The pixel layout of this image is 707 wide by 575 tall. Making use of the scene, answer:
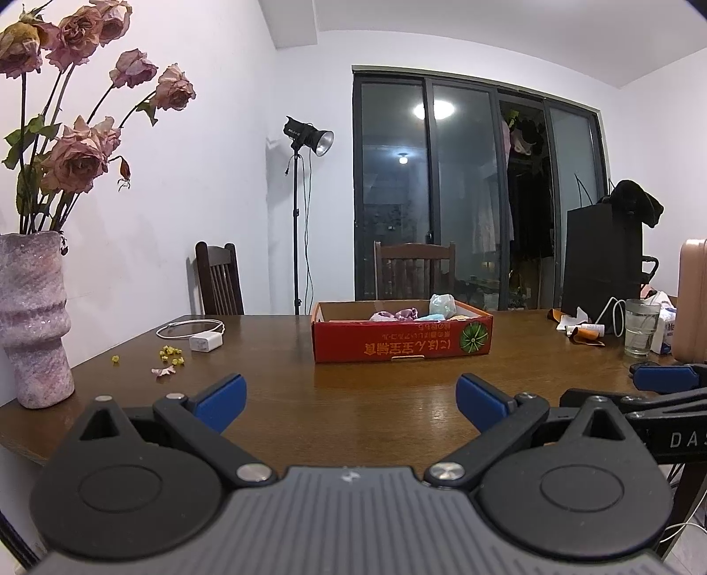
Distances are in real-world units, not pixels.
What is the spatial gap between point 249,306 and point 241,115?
1043 millimetres

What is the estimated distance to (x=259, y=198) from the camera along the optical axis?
1956 millimetres

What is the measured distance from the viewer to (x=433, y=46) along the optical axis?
202.5cm

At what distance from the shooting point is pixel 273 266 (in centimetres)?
222.7

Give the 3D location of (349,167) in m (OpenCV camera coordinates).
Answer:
(-0.018, -0.885, 2.170)

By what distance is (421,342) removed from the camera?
55.3cm

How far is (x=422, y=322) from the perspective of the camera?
55.0 cm

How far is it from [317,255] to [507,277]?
145.2 cm

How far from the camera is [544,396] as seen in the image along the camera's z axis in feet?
1.241

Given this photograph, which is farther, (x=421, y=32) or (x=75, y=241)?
(x=421, y=32)

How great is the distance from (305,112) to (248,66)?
0.697 metres

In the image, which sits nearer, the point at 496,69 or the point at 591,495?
the point at 591,495

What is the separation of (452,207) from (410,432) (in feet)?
7.488

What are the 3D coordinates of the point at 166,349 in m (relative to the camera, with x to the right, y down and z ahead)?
(-0.368, 0.107, 0.576)

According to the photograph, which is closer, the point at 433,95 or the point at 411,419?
the point at 411,419

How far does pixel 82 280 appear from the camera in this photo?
494mm

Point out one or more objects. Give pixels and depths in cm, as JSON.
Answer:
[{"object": "brown wooden table", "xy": [375, 398], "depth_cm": 41.6}, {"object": "shallow red cardboard box", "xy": [401, 340], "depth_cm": 55.0}]

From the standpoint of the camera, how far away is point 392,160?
7.537 feet
